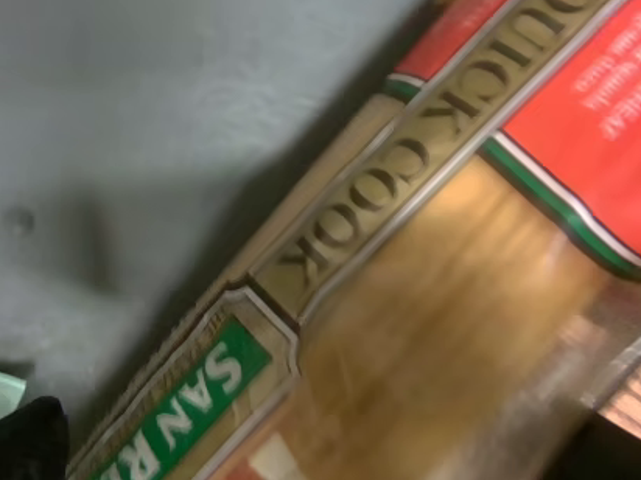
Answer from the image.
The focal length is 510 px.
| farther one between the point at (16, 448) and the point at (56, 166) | point at (56, 166) |
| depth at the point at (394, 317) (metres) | 0.089 |
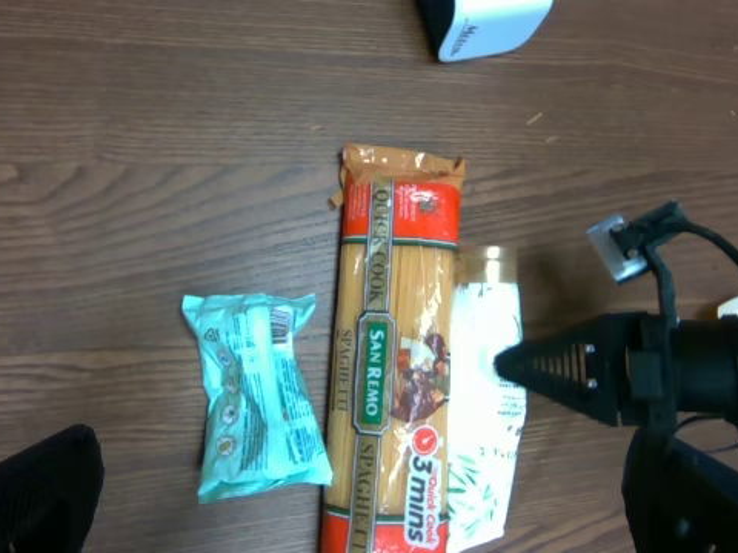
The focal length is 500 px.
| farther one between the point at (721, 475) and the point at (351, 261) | point at (351, 261) |
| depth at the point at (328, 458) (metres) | 0.327 |
